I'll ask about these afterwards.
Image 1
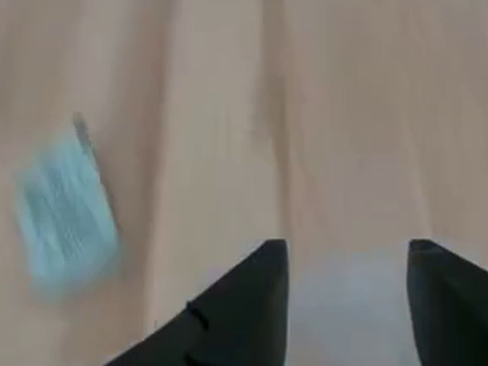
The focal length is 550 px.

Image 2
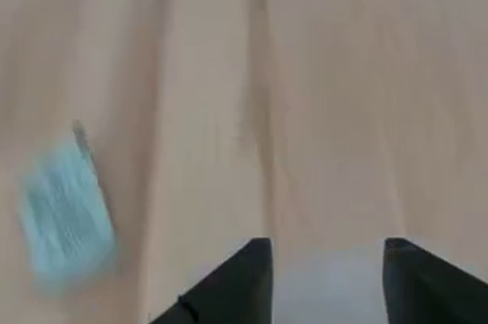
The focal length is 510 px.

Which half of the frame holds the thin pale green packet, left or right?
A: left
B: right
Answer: A
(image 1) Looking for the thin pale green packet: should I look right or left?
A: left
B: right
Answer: A
